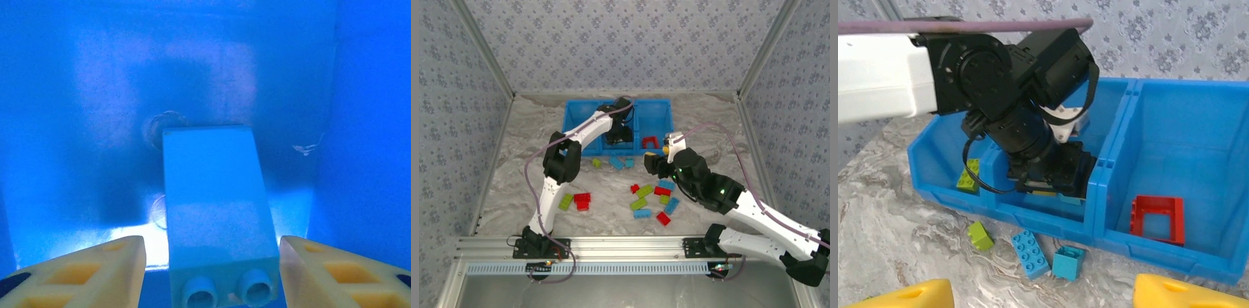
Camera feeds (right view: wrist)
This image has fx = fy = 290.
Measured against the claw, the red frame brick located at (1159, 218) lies right.
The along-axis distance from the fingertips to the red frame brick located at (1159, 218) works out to 26 cm.
